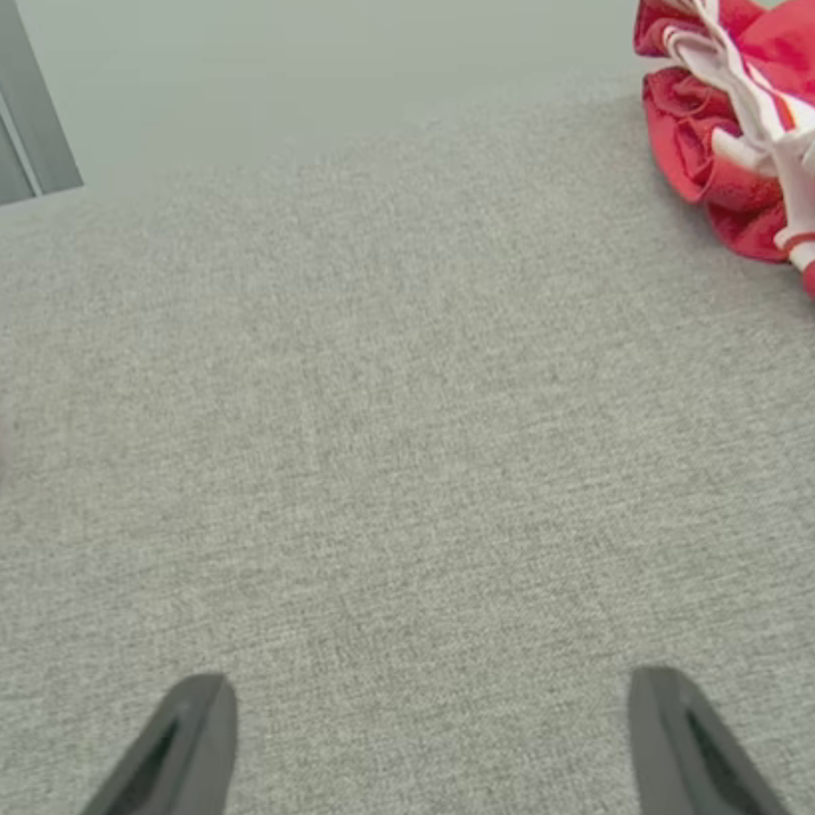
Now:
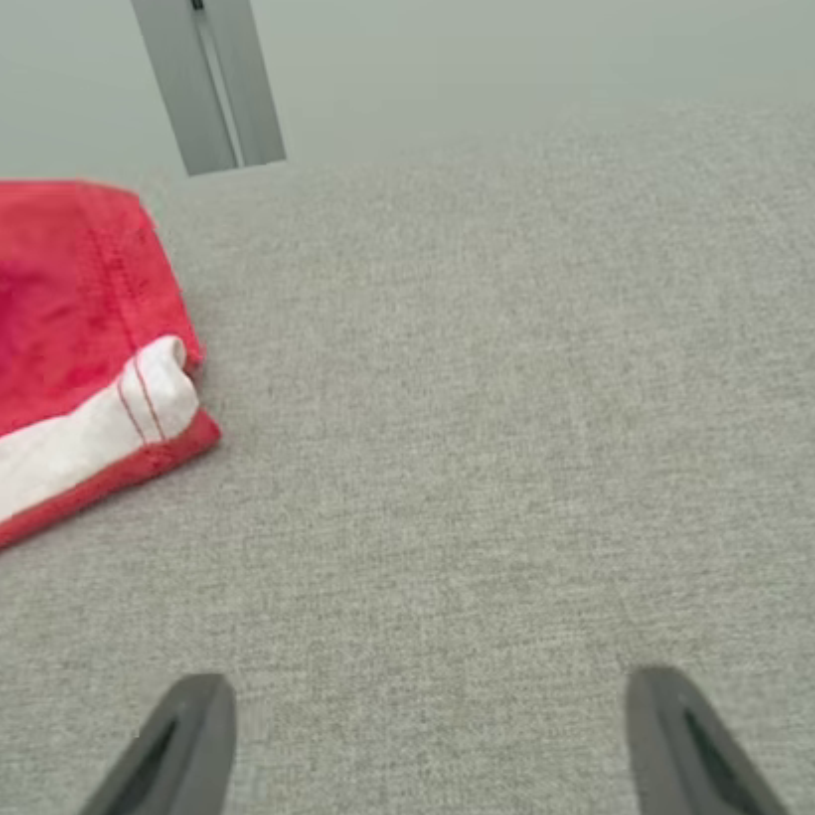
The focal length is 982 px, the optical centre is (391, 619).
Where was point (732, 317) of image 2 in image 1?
[455, 317]
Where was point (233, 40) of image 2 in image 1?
[14, 75]
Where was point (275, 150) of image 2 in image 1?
[69, 176]
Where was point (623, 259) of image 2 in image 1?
[360, 269]
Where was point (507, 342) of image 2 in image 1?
[247, 358]
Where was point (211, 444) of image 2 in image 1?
out of view
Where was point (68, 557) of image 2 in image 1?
out of view
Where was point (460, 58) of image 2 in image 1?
[246, 78]
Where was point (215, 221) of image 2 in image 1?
out of view
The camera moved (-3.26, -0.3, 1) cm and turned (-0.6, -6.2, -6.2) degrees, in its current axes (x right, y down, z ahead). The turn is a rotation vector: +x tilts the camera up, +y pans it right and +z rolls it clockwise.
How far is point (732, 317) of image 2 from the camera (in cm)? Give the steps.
In image 1: (455, 317)
Lens distortion: small
Without the rotation = (455, 317) rotated by (0.6, 6.2, 6.2) degrees = (597, 316)
Disparity in x = 597 - 732 = -135 px
Pixels from centre = 597 - 391 = 206 px
Depth = (focal length × move right - pixels from centre × move ahead) / disparity = (982 × (-3.26) - 206 × 1) / (-135) = (-3201.32 - 206) / (-135) = -3407.32 / (-135) = 25.2 cm
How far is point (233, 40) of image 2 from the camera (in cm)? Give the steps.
In image 1: (14, 75)
Lens distortion: too large to triangulate
Estimated depth ≈ 66.4 cm
